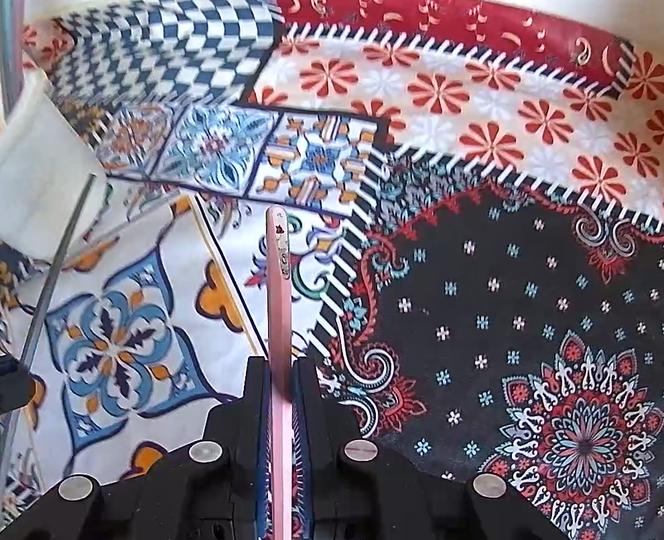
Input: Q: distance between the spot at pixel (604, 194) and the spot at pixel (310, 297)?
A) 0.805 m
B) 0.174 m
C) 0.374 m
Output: B
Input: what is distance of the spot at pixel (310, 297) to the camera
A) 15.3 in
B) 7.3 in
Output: B
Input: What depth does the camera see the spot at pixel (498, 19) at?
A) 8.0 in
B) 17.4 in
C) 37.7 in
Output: A
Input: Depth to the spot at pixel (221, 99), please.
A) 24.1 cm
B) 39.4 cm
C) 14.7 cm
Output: A
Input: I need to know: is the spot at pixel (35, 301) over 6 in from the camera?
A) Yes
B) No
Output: A
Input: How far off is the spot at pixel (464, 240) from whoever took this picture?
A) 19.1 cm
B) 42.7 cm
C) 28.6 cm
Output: A
